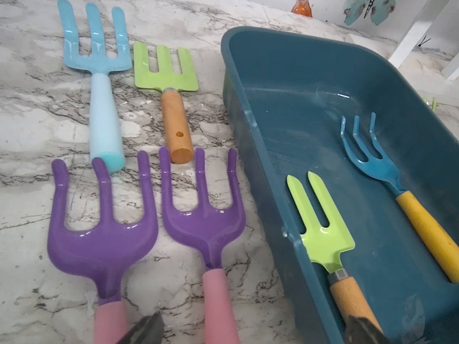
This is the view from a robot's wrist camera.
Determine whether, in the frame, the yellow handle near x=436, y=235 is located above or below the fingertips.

Above

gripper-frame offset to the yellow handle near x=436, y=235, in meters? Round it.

0.19 to the right; 0.06 down; 0.14 forward

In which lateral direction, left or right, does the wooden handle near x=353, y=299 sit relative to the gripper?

right

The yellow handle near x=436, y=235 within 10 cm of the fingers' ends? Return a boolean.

False

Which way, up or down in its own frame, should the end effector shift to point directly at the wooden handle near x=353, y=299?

down

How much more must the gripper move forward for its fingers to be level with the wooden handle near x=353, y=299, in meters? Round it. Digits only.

0.07

